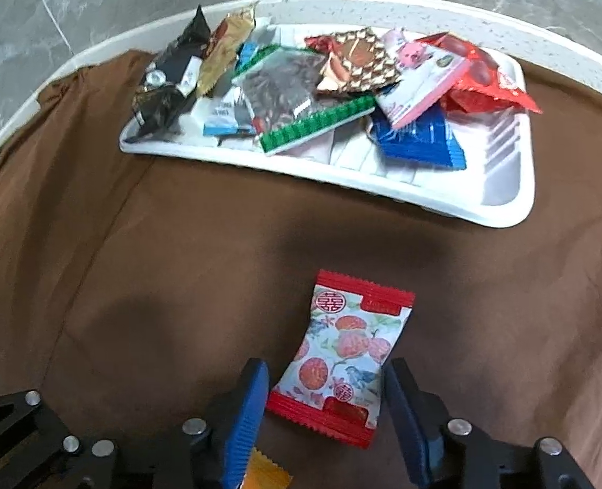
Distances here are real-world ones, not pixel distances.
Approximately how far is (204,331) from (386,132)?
0.140m

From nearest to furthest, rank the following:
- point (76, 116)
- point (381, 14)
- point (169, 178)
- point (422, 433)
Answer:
1. point (422, 433)
2. point (169, 178)
3. point (381, 14)
4. point (76, 116)

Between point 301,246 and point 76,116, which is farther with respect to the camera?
point 76,116

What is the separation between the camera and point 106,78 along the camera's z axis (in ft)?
1.236

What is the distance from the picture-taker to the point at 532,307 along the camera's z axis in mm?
127

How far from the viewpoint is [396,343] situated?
0.441ft

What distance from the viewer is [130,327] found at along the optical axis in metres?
0.164

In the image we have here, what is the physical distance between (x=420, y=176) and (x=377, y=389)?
126 mm

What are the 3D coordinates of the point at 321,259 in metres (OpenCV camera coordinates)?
(0.010, 0.008, 0.162)

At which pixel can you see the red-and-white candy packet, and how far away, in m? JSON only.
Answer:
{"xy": [345, 356], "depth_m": 0.116}

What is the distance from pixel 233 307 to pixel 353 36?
177 millimetres

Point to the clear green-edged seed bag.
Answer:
(292, 89)

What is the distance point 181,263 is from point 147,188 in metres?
0.081

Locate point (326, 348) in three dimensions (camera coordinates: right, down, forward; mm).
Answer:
(10, 41, 121)

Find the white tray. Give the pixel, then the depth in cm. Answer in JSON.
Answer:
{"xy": [507, 204], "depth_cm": 12.6}

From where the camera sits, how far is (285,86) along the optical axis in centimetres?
16.6

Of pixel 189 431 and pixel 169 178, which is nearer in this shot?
pixel 189 431

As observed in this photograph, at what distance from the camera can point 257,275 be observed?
165mm

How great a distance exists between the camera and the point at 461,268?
0.145 metres

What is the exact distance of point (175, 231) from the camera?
0.630 feet
